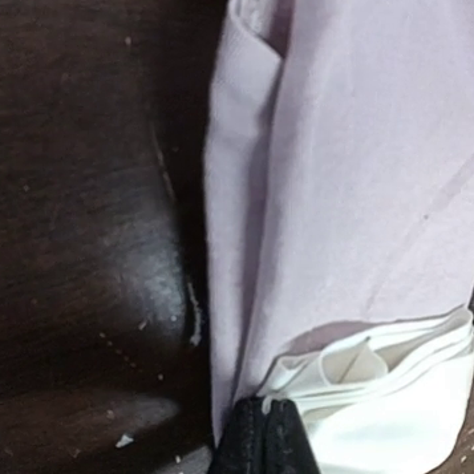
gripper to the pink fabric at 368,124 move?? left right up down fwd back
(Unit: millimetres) 21 mm to the right, 60 mm up, 27 mm forward
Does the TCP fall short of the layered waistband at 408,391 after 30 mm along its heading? no
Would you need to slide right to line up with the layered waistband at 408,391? yes
